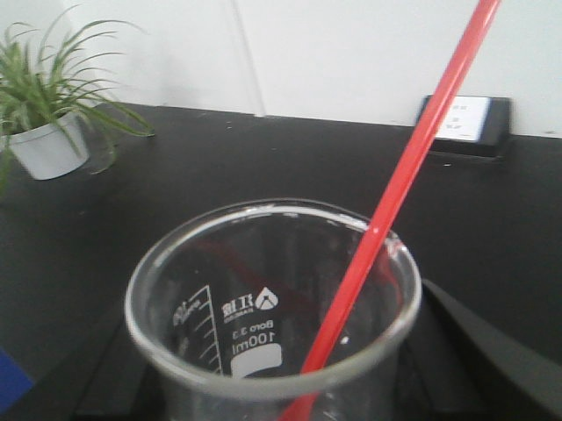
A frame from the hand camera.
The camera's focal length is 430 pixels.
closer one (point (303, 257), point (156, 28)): Point (303, 257).
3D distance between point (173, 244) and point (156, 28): 117.3 centimetres.
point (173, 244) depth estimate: 10.8 centimetres.
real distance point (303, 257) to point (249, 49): 95.0 centimetres.
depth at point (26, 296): 67.1 centimetres.
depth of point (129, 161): 102.2 centimetres.
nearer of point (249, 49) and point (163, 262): Point (163, 262).
